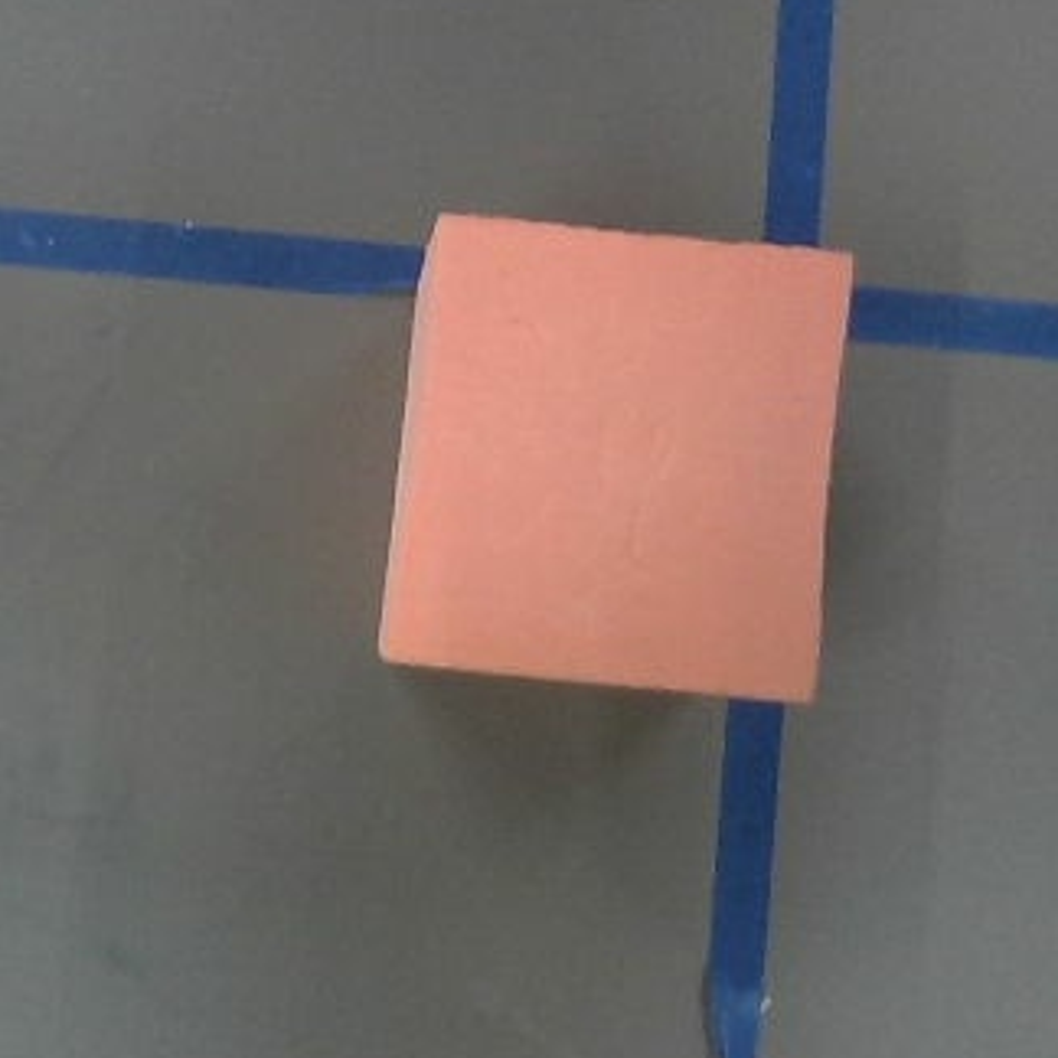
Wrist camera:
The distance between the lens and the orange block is 21.0 centimeters.
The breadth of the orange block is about 5.9 centimeters.
